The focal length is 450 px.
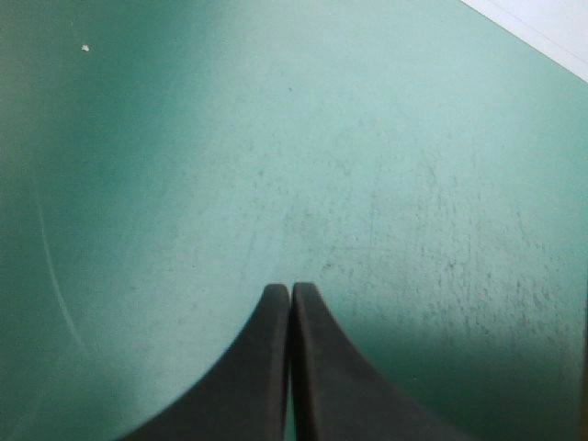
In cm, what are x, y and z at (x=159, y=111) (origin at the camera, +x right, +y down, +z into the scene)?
(-8.6, -5.7, 29.9)

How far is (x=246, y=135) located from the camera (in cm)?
32.1

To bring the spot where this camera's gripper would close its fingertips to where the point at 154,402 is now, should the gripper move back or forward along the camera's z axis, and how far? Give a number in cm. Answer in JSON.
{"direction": "forward", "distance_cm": 11.1}

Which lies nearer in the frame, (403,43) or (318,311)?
(318,311)

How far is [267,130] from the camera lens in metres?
0.332

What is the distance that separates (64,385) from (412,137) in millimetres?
316

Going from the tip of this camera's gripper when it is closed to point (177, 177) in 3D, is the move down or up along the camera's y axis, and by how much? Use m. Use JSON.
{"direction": "up", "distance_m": 0.044}

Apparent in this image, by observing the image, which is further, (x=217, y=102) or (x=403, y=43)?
(x=403, y=43)

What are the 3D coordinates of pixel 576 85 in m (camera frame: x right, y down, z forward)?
(0.356, -0.140, 0.572)

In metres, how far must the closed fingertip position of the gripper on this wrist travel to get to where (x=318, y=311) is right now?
0.022

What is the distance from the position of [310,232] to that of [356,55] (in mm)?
186

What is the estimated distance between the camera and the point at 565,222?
449 millimetres

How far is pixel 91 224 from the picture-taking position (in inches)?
9.91

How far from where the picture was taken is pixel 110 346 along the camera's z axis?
0.762 ft

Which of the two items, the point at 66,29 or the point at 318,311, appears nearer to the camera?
the point at 318,311

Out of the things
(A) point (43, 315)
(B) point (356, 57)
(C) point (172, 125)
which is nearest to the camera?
(A) point (43, 315)

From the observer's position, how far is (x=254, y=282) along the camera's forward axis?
280 mm

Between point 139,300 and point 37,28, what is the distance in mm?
182

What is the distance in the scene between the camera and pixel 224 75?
334mm

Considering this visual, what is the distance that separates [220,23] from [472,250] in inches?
10.73

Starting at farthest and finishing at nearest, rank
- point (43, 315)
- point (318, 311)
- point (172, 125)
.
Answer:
1. point (172, 125)
2. point (43, 315)
3. point (318, 311)

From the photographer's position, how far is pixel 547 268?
0.409m

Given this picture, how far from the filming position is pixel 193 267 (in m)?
0.267

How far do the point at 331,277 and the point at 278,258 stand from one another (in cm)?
4.0

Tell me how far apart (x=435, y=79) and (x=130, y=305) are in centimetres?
35.3

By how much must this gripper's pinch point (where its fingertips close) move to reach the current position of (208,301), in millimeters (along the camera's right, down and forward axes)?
(-49, 28, 142)

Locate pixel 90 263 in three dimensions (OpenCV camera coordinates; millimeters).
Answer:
(-106, 35, 244)
